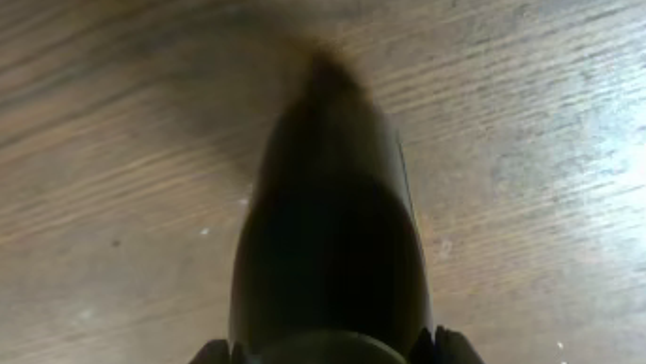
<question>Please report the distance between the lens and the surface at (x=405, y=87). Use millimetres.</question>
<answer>Its depth is about 158 millimetres.</answer>
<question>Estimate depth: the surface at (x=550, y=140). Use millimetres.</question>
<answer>It's about 167 millimetres away.</answer>
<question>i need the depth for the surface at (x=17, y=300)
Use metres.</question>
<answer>The surface at (x=17, y=300) sits about 0.202 metres away.</answer>
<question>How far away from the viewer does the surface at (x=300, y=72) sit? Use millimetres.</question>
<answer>Close to 157 millimetres.</answer>
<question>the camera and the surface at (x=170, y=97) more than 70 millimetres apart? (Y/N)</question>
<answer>Y.</answer>
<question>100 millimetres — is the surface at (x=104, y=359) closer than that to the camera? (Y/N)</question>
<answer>N.</answer>
